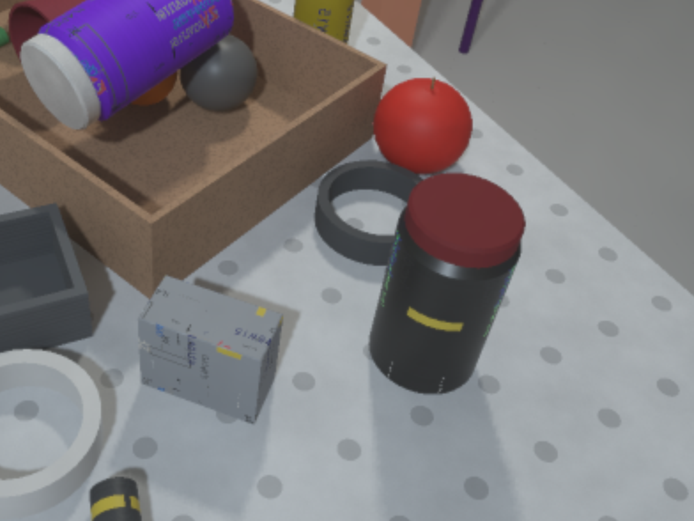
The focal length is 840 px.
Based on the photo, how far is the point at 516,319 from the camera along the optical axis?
60.2 cm

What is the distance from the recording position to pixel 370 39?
0.836 meters

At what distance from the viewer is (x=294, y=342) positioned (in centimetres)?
55.9

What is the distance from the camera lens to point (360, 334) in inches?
22.54

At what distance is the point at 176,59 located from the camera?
23.99 inches

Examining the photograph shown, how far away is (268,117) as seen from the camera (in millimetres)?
719

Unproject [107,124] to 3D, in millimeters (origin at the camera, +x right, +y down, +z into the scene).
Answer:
(-202, -114, 683)

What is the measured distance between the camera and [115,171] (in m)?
0.646

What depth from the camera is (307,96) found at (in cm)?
73.7

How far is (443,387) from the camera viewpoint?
53.6 centimetres
